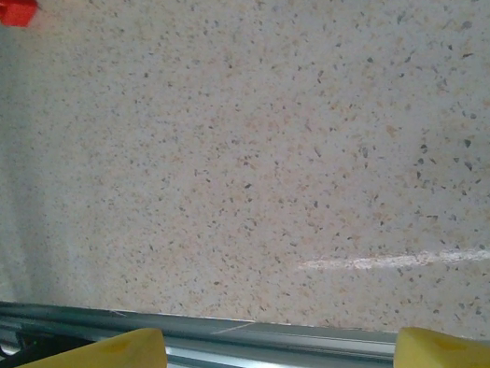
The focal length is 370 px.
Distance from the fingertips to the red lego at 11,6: 14 inches.
